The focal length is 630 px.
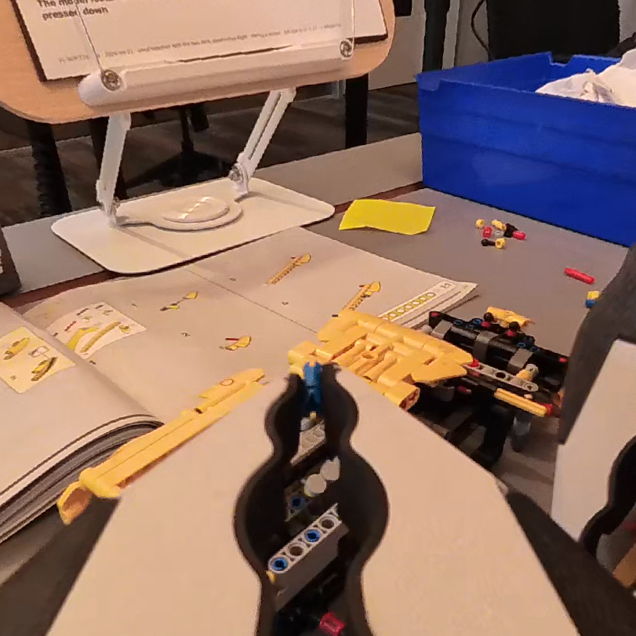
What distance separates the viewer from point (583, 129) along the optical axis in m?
0.525

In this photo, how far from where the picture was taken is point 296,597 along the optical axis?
203 mm

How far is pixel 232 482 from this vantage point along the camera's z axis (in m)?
0.095

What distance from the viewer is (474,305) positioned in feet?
1.467

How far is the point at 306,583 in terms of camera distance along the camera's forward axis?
0.202 metres

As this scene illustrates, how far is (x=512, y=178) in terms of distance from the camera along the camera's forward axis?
1.955ft

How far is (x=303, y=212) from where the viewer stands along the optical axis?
615mm

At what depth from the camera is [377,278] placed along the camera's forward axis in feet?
1.595

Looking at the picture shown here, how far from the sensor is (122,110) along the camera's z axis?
1.503 feet
